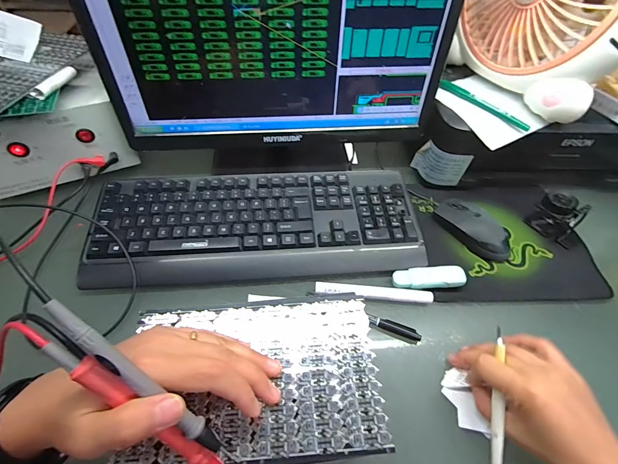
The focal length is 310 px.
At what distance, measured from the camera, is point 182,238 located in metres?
0.399

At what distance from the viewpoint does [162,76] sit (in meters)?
0.389

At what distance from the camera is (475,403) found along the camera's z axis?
31.9cm

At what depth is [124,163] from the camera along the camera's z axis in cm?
49.3

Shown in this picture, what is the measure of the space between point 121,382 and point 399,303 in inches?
12.14

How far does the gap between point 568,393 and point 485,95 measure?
0.391 m

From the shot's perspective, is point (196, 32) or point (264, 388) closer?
point (264, 388)

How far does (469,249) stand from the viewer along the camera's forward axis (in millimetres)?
450

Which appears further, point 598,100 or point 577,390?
point 598,100

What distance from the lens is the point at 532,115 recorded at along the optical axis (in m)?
0.430

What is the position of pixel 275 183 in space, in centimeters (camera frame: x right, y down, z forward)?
(-4.9, -7.0, 45.1)

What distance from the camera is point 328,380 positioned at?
0.795 ft

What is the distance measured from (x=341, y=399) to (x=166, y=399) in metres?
0.125

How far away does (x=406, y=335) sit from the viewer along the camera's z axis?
36.2 cm

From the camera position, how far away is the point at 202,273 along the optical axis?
38.8 centimetres

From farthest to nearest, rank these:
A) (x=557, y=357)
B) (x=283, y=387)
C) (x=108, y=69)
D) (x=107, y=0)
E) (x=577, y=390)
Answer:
(x=108, y=69) > (x=107, y=0) > (x=557, y=357) > (x=577, y=390) > (x=283, y=387)

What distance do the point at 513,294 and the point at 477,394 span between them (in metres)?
0.154

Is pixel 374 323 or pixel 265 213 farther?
pixel 265 213

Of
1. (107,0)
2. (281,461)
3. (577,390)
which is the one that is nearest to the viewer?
(281,461)

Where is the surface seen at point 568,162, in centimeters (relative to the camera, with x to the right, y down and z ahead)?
(42.4, -11.4, 51.9)

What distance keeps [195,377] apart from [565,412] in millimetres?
290

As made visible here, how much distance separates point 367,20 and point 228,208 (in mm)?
289

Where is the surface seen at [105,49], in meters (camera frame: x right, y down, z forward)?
(-0.241, -0.215, 0.364)
